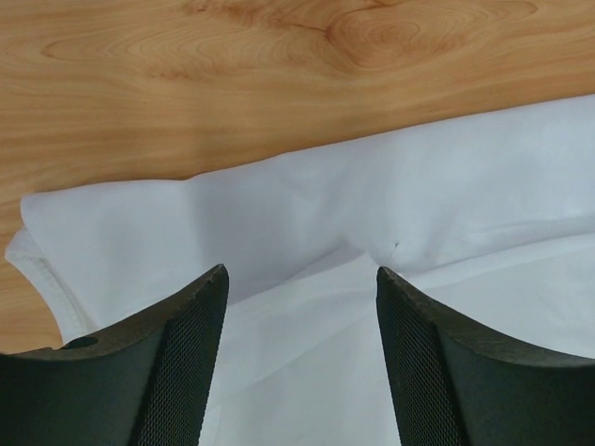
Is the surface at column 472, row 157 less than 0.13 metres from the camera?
No
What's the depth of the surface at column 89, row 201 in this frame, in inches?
Approximately 7.8 inches
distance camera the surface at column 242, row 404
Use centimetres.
Approximately 23.6 centimetres
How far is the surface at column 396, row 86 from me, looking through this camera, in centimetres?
Approximately 23.9 centimetres
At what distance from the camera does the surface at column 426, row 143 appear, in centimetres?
Approximately 24.2 centimetres
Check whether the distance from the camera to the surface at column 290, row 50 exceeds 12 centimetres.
Yes
